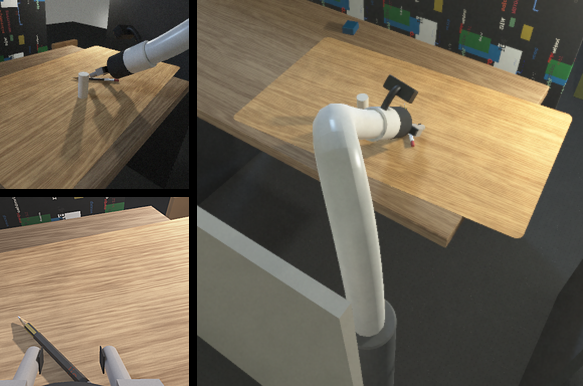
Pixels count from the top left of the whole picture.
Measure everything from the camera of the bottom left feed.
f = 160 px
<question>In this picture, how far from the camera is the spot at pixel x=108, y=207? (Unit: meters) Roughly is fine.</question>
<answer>0.56</answer>
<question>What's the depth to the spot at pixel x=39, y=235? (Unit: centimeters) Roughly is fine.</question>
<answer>31</answer>
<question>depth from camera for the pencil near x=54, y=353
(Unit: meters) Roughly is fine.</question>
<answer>0.14</answer>
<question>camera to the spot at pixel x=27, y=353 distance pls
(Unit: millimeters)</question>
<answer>112</answer>
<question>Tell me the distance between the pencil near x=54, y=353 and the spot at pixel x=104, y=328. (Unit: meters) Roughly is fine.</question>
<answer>0.05</answer>
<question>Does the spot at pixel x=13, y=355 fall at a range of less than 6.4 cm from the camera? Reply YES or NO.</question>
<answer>NO.</answer>
